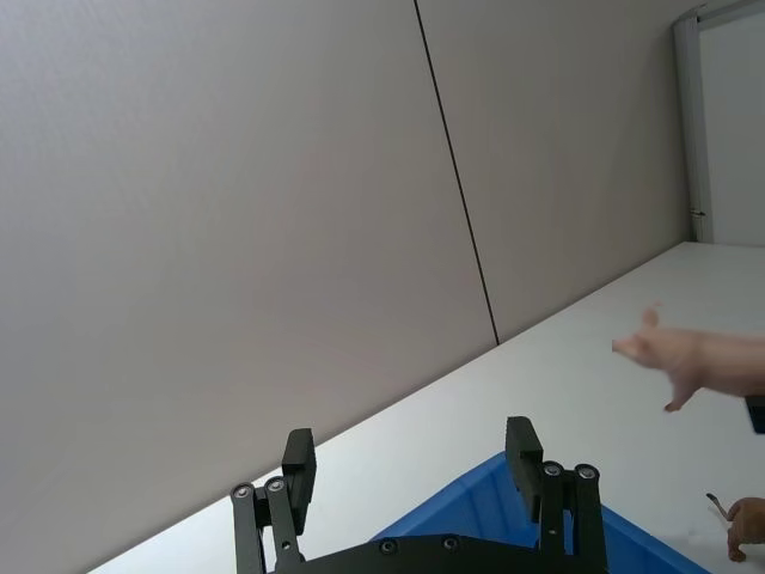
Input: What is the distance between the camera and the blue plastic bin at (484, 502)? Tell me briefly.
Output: About 0.35 m from the camera.
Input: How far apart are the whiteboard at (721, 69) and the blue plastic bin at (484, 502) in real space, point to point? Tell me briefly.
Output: Straight line: 0.72 m.
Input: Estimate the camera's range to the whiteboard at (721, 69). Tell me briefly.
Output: Looks like 0.69 m.
